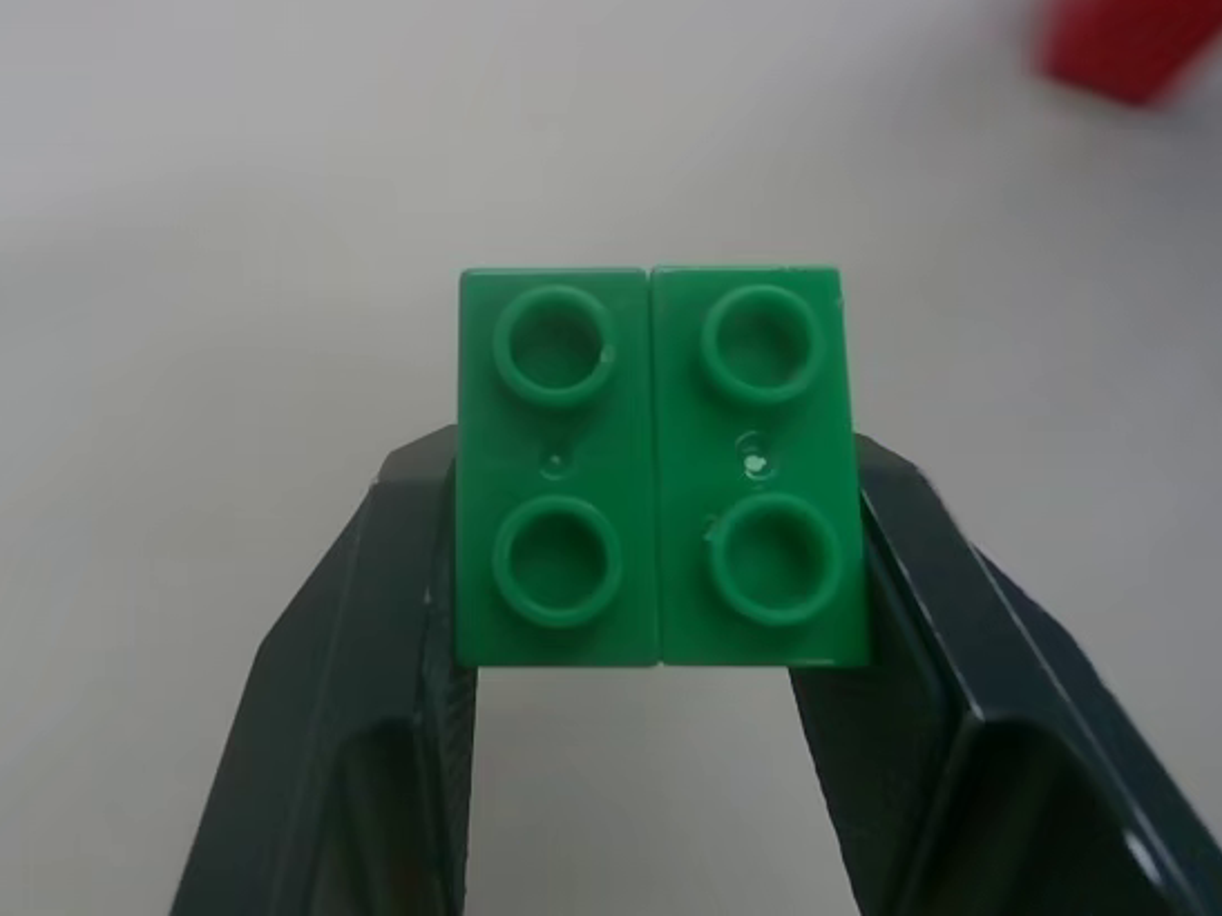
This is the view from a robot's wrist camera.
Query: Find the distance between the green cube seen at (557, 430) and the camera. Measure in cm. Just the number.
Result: 7.4
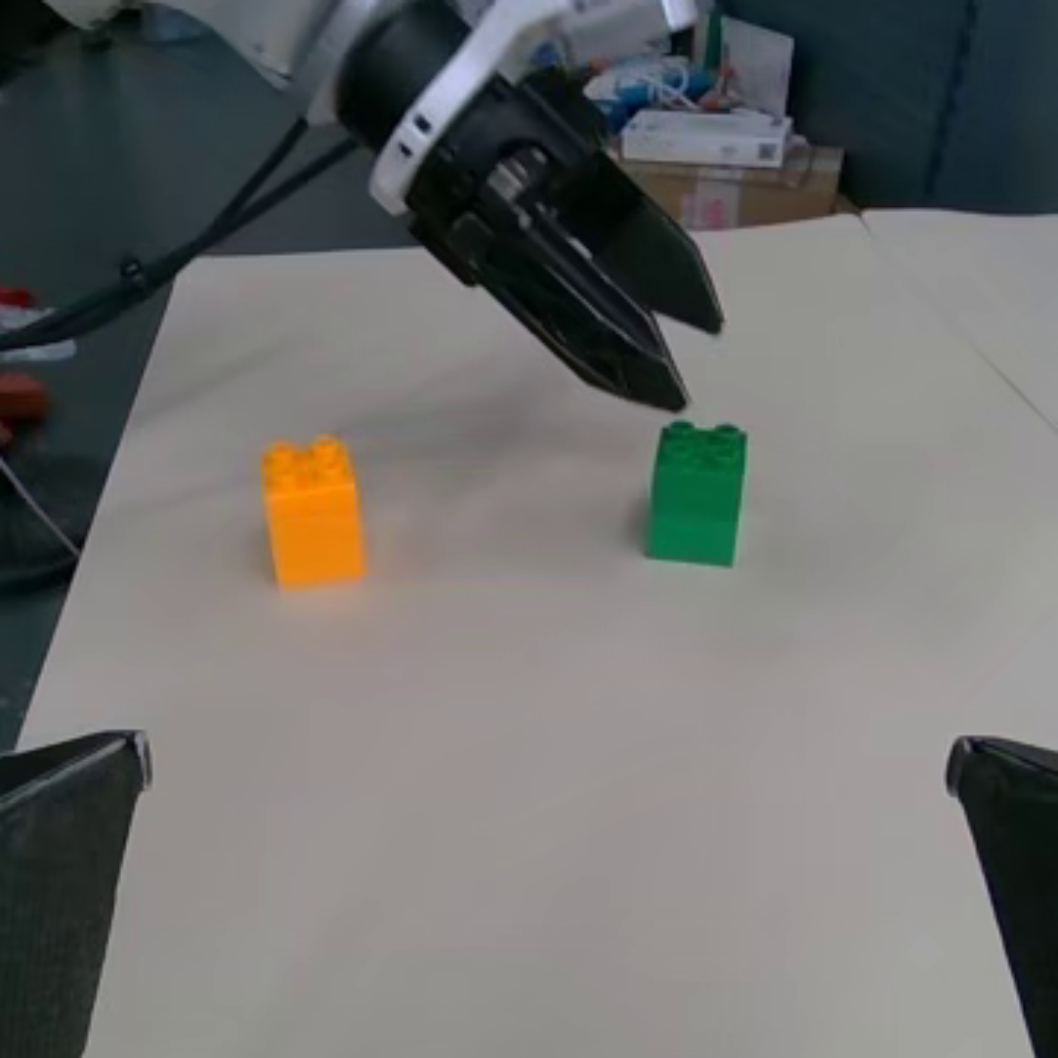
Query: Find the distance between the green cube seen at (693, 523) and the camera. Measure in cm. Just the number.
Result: 38.9
